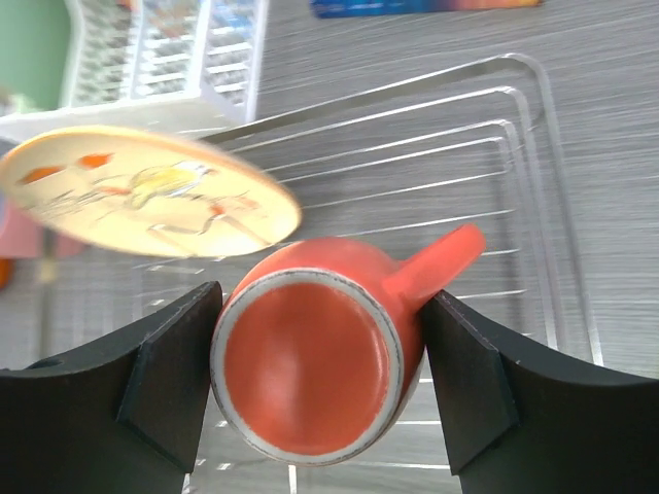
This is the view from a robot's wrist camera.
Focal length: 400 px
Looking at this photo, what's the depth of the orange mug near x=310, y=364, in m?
0.114 metres or so.

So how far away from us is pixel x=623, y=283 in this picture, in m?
Its depth is about 0.285 metres.

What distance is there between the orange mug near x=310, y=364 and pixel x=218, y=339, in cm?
Around 2.8 centimetres.

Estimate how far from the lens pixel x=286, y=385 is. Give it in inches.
Around 4.5 inches.

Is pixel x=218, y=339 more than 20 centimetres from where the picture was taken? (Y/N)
N

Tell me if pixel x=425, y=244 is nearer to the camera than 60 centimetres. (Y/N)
Y

